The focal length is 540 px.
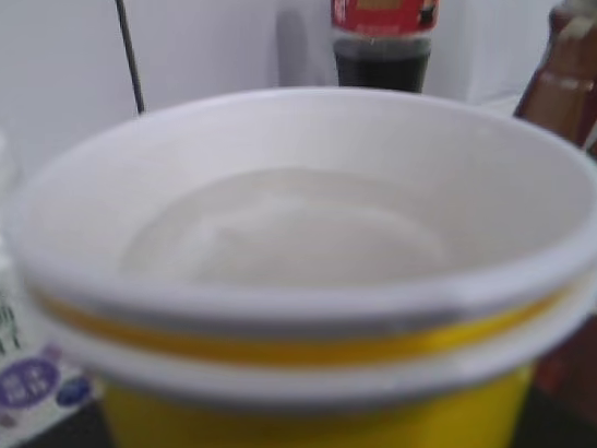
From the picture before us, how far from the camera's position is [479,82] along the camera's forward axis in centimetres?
47.8

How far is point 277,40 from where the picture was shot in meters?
0.371

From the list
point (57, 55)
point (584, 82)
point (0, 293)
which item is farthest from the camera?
point (57, 55)

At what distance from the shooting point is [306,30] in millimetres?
377

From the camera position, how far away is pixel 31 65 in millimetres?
311

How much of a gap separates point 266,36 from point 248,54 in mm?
18

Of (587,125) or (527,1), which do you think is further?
(527,1)

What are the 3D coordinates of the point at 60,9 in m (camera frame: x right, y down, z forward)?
(-0.135, -0.122, 0.303)

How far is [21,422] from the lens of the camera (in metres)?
0.182

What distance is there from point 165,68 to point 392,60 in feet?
0.491

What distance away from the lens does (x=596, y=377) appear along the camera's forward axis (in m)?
0.151

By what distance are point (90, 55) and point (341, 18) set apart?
15.3 cm

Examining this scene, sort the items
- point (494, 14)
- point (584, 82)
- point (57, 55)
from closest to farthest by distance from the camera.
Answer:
point (584, 82), point (57, 55), point (494, 14)

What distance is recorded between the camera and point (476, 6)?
0.430 m

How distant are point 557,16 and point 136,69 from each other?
242mm

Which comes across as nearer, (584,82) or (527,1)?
(584,82)

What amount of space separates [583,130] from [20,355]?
23.7 centimetres

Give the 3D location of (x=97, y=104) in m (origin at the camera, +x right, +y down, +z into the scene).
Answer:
(-0.127, -0.076, 0.339)

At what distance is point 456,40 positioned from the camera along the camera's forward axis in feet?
1.442

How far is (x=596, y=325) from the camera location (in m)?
0.145

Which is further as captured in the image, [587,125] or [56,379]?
[587,125]

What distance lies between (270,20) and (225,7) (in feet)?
0.109

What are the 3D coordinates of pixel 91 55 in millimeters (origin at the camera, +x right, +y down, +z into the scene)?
(-125, -102, 323)
